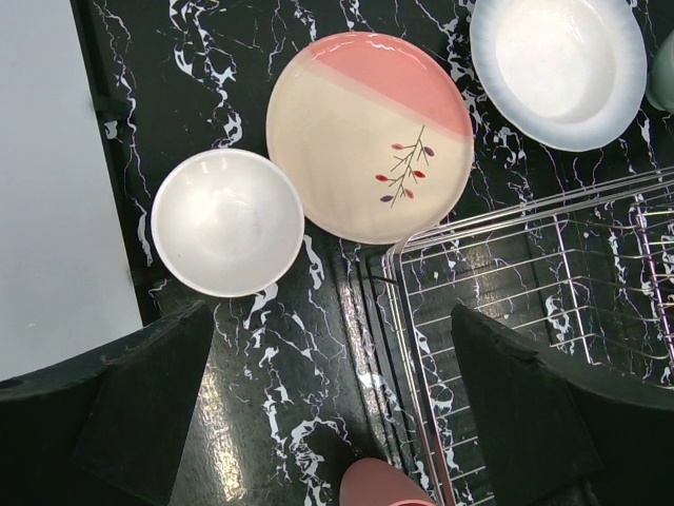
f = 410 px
How far from the camera would you say pixel 246,309 is? Reply in plain English. Answer: Looking through the camera, pixel 246,309 is about 376 millimeters away.
Can you tell how far pixel 608,192 is from the camera? Reply in plain English. Answer: By my estimate, pixel 608,192 is 468 millimeters from the camera.
Quick check: how far is pixel 246,309 from pixel 372,349? Reply in plain English. Answer: The distance of pixel 246,309 from pixel 372,349 is about 126 millimeters.
Could you estimate how far pixel 164,219 is from the camera? Reply in plain English. Answer: The distance between the lens and pixel 164,219 is 317 millimeters.
Can you estimate how far pixel 164,219 is from pixel 369,24? Reply in plain English. Answer: The actual distance between pixel 369,24 and pixel 164,219 is close to 285 millimeters.
